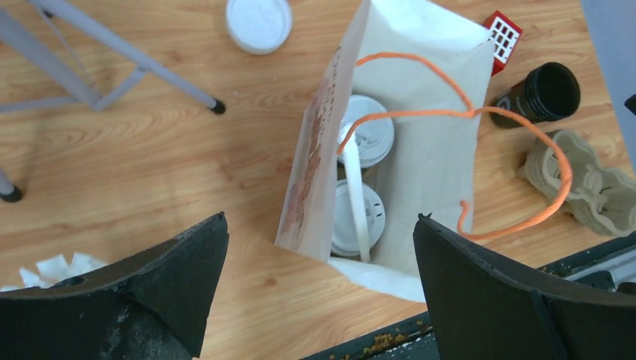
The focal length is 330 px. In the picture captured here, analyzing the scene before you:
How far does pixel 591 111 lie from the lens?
2.129 ft

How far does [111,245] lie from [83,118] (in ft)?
0.57

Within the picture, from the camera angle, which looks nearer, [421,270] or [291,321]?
[421,270]

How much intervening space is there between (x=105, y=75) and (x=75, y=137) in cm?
9.4

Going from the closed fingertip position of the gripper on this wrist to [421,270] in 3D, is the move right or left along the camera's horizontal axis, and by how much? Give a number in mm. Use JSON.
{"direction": "right", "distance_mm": 43}

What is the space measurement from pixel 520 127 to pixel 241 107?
1.650ft

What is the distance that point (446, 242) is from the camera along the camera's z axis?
0.365 feet

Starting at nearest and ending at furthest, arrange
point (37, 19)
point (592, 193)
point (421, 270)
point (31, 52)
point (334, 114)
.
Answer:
point (421, 270) < point (334, 114) < point (31, 52) < point (37, 19) < point (592, 193)

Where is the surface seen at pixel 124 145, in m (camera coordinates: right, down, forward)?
(-0.269, -0.051, 0.435)

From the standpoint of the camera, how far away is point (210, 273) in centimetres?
12.4

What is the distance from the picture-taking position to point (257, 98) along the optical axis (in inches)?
19.17

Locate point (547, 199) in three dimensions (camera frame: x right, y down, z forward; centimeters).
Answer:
(41.5, 3.0, 59.5)

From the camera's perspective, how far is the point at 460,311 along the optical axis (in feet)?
0.33

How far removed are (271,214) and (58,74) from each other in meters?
0.29

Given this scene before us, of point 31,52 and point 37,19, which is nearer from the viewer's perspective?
point 31,52

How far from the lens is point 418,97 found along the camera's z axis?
362 millimetres

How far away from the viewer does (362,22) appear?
24.5 centimetres

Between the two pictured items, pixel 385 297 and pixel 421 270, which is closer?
pixel 421 270

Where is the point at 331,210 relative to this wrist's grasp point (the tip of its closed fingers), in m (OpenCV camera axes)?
(0.006, 0.001, 0.067)

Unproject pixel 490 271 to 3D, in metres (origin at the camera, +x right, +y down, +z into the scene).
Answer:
(0.044, 0.023, 0.084)

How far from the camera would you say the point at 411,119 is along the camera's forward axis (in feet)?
1.23

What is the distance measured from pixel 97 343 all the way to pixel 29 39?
0.33 metres

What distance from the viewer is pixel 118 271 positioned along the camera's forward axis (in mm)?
81

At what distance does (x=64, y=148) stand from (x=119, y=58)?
142 mm

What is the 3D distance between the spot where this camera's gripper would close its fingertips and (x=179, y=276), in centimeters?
6.8

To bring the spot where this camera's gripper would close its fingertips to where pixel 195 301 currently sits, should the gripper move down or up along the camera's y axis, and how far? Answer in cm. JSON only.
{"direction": "down", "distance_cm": 2.3}

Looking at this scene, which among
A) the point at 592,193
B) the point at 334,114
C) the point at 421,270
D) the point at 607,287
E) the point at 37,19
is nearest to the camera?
the point at 421,270
